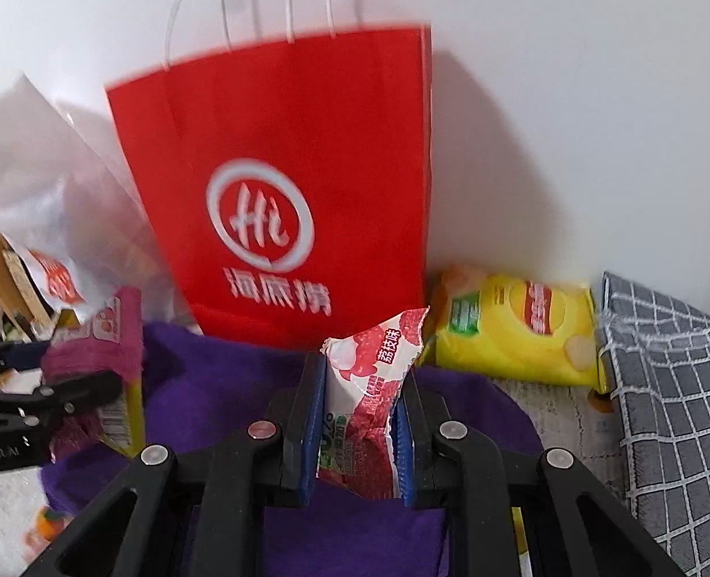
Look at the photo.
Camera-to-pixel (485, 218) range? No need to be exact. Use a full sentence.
The estimated depth of pixel (485, 218) from the camera is 31 cm.
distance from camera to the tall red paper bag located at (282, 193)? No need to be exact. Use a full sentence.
The range from the camera to the tall red paper bag located at (282, 193) is 21 cm.
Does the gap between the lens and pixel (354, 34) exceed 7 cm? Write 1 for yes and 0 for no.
1
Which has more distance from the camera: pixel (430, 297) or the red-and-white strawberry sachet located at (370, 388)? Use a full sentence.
Of the red-and-white strawberry sachet located at (370, 388) and pixel (430, 297), the more distant from the viewpoint is pixel (430, 297).
